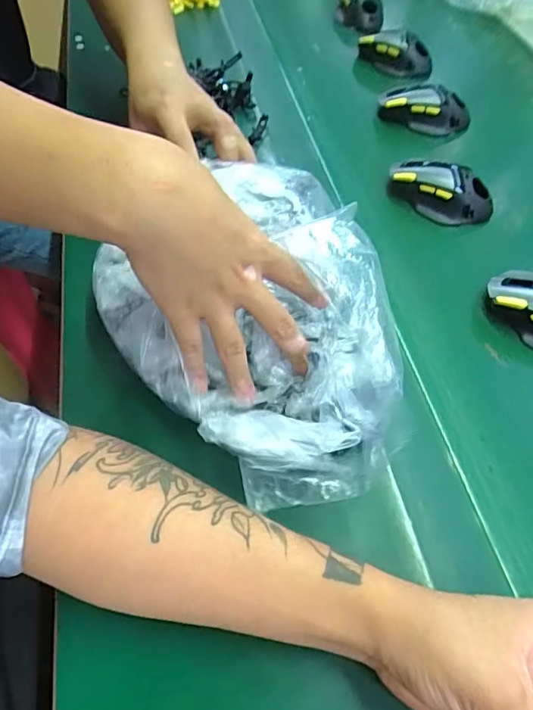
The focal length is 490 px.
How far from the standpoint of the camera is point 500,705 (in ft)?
0.73

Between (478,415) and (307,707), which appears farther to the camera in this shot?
(478,415)

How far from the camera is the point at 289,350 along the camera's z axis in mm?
365

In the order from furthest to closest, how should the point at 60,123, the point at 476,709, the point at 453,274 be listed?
the point at 453,274 → the point at 60,123 → the point at 476,709

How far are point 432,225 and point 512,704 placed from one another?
1.390ft

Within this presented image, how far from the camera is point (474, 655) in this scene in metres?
0.24

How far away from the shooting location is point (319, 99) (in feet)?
2.12

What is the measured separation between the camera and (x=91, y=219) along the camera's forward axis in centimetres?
26.3

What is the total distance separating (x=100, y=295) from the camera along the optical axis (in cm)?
42.0

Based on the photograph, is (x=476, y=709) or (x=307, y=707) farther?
(x=307, y=707)

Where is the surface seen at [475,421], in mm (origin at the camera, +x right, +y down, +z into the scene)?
(171, 55, 401)

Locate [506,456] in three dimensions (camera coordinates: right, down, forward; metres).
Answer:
(0.188, 0.079, 0.384)

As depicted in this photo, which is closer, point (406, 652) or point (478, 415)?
point (406, 652)

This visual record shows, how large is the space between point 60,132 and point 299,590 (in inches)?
11.11

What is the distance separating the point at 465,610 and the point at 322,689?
10.4 cm

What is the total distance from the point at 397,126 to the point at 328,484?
1.563 feet

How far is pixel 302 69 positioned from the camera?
2.197 feet

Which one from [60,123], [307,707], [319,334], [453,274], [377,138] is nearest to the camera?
[60,123]

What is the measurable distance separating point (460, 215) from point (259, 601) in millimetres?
423

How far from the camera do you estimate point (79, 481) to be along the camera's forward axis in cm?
29.5

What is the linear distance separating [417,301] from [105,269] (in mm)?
285

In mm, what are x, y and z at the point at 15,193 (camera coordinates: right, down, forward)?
(-137, -88, 268)

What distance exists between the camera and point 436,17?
785mm
